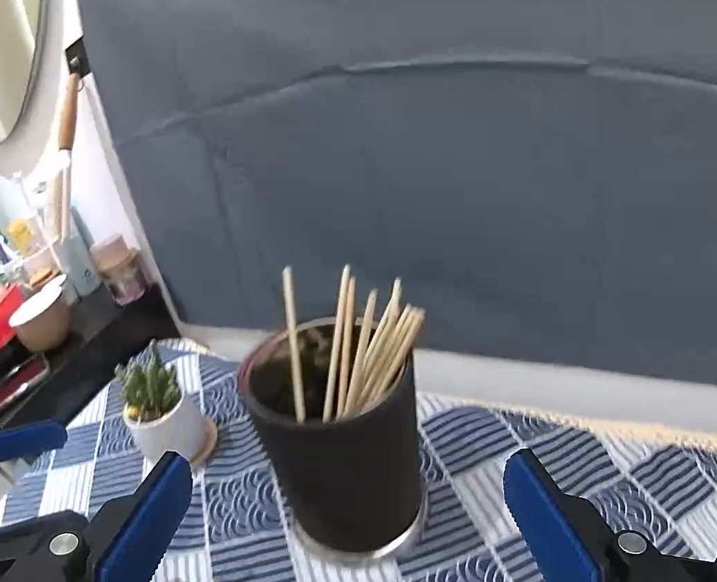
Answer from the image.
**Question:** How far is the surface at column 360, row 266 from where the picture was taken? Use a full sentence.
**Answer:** The distance from the camera to the surface at column 360, row 266 is 46.0 centimeters.

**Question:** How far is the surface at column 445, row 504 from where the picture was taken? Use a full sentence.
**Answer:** The distance from the camera to the surface at column 445, row 504 is 31.9 centimeters.

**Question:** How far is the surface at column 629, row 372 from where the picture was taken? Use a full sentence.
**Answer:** The distance from the camera to the surface at column 629, row 372 is 38.6 centimeters.

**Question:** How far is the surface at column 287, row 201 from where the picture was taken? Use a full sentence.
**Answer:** The distance from the camera to the surface at column 287, row 201 is 45.2 centimeters.

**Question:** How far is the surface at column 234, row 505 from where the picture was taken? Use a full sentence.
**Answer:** The distance from the camera to the surface at column 234, row 505 is 34.0 centimeters.

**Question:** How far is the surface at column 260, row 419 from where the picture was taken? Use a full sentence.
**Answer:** The distance from the camera to the surface at column 260, row 419 is 22.0 centimeters.

